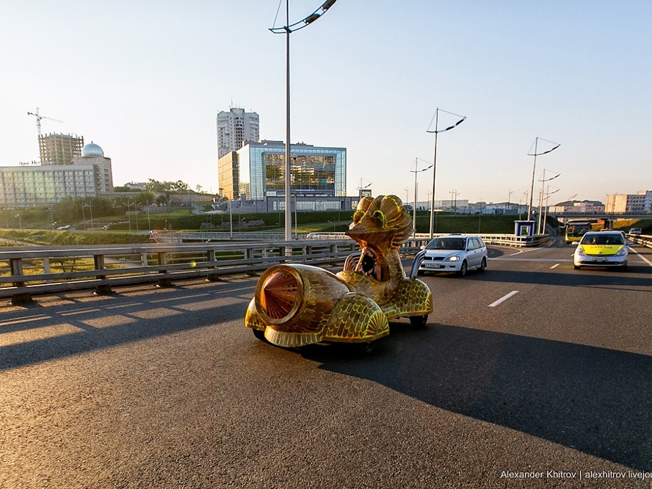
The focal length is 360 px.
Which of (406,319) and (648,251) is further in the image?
(648,251)

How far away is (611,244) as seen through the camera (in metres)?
14.1

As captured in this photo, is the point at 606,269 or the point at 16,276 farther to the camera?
the point at 606,269

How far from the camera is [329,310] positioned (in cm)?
457

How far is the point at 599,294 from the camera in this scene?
30.0 ft

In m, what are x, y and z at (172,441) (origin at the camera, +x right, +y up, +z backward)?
(-1.21, -1.56, -2.86)

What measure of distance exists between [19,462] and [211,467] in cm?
140

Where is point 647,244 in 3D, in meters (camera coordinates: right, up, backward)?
(28.36, 0.02, -30.56)

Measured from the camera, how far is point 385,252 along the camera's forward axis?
20.2 feet

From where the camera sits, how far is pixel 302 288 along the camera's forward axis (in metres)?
4.37

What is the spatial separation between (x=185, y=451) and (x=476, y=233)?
2803 inches

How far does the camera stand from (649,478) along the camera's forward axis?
2353 millimetres

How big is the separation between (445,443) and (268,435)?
1.41 metres

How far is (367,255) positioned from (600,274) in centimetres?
1159

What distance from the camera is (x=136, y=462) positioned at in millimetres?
2606

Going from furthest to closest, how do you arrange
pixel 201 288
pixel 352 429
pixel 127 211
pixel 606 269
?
1. pixel 127 211
2. pixel 606 269
3. pixel 201 288
4. pixel 352 429

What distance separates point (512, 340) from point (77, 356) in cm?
618

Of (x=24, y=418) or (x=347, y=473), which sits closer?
(x=347, y=473)

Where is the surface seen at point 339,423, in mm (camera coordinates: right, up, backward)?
(121, -1554, -3095)

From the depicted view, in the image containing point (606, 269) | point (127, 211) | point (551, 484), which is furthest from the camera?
point (127, 211)

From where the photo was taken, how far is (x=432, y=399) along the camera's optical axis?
11.5 feet

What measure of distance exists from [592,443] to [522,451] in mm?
607

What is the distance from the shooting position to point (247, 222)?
75.2 m
